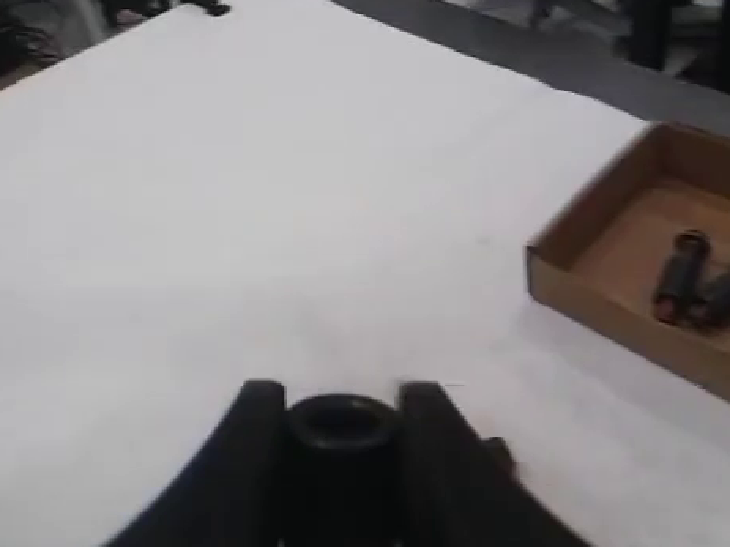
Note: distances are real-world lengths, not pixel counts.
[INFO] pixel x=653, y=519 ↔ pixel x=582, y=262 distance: 16.8 cm
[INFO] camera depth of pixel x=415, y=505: 10.3 cm
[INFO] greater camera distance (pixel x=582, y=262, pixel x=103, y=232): Pixel x=103, y=232
